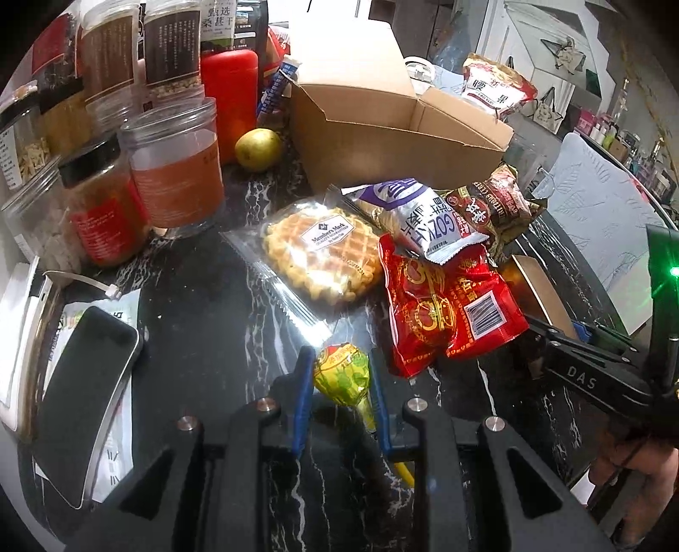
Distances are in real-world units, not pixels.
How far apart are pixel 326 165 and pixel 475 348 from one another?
19.3 cm

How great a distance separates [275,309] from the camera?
172mm

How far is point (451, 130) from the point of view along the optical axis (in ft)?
1.081

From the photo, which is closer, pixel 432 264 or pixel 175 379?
pixel 175 379

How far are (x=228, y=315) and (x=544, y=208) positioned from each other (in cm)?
26.4

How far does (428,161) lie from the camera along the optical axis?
0.772 ft

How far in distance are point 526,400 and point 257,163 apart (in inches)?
13.56

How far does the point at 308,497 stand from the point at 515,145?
411 millimetres

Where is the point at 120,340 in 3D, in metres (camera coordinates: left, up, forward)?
(0.144, -0.035, 0.125)

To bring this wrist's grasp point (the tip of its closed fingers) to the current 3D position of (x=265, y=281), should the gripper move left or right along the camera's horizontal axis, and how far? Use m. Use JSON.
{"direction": "left", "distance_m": 0.045}

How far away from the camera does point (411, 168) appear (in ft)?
0.786

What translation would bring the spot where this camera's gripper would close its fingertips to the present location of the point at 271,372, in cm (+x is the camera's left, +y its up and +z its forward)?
(3.9, -1.6, 1.4)

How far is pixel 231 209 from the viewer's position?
23.4cm

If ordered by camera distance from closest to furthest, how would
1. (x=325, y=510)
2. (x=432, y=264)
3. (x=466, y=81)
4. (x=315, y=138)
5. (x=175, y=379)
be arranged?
(x=325, y=510) < (x=175, y=379) < (x=432, y=264) < (x=315, y=138) < (x=466, y=81)

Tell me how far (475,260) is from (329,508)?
0.612 feet

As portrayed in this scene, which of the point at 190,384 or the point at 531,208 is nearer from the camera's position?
the point at 190,384

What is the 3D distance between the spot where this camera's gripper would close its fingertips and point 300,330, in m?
0.042

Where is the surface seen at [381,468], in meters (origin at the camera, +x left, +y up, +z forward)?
(-0.024, -0.099, 0.116)

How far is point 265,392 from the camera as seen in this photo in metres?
0.137

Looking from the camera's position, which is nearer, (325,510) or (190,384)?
(325,510)

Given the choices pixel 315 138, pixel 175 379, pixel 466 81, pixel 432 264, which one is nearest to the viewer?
pixel 175 379

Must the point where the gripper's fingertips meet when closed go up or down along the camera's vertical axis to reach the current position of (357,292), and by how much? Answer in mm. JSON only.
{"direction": "up", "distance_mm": 31}

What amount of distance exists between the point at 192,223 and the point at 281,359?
0.143 meters

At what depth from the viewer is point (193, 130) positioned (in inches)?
5.66

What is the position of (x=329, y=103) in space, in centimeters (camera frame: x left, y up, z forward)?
(1.4, 30.8, 36.0)

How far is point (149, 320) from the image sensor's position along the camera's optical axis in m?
0.149

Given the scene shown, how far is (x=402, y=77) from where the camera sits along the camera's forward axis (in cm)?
36.8
